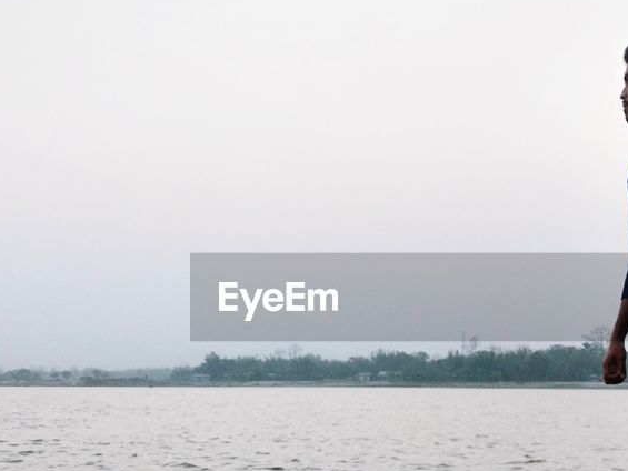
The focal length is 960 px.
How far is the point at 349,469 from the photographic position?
48.3 feet

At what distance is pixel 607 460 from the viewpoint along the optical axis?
16964 mm

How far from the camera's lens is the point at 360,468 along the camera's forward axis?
48.9 feet

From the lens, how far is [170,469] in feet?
48.2

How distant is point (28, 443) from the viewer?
21.2 m
